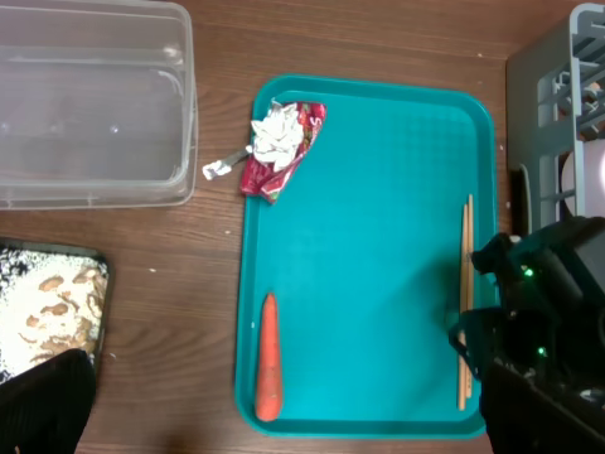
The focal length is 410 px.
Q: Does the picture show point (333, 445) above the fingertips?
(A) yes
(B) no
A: B
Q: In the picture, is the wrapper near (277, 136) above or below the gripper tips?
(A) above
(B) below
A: A
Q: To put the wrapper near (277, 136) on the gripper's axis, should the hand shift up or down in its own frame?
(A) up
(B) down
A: B
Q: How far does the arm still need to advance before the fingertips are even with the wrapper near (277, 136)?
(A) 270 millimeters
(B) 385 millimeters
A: B
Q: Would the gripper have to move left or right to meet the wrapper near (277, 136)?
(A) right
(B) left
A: B
